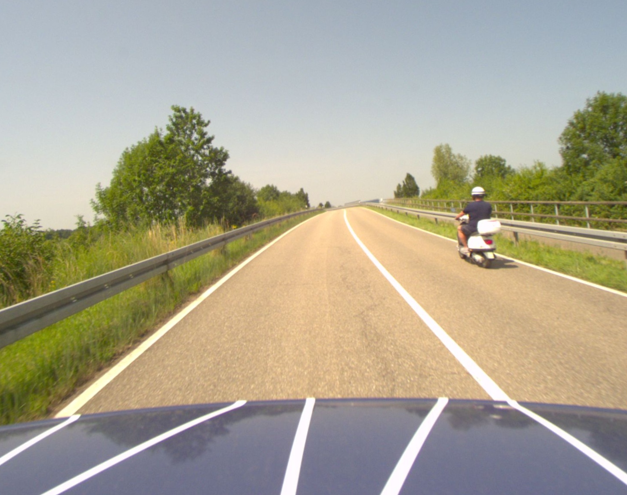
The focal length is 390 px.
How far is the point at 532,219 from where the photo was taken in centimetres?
1857

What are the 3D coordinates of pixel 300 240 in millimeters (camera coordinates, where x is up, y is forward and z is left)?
(309, 16148, 538)

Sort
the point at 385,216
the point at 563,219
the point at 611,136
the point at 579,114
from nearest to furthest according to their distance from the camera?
the point at 563,219 < the point at 611,136 < the point at 579,114 < the point at 385,216

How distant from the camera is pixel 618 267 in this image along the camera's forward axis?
26.9 feet

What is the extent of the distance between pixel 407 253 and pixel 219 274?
18.3 ft

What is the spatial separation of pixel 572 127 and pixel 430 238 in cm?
1031

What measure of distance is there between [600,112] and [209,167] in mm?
17230

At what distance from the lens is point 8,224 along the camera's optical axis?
1323cm

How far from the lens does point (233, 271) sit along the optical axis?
31.9 ft

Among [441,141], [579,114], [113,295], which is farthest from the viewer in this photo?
[441,141]

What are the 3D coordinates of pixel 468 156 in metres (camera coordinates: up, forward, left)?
(12.01, 50.70, -20.33)

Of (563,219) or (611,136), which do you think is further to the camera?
(611,136)

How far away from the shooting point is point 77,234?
13.0 m

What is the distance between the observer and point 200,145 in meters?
17.7

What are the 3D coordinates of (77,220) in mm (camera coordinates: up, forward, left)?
(942, 13127, 7983)

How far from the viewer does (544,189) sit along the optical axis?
19123 mm

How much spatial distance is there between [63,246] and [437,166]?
150ft

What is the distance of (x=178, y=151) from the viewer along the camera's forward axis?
1959 cm

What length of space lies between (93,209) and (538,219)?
20.7 m

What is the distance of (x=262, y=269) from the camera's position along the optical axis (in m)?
9.84

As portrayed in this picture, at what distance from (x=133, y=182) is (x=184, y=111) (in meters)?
4.17

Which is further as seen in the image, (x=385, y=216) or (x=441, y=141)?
(x=441, y=141)
